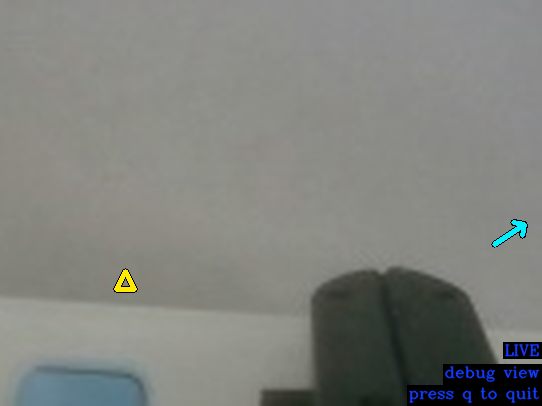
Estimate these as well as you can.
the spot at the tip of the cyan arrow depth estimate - 15.2 centimeters
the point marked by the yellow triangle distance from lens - 15.6 centimeters
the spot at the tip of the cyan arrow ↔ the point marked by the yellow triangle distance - 7.2 centimeters
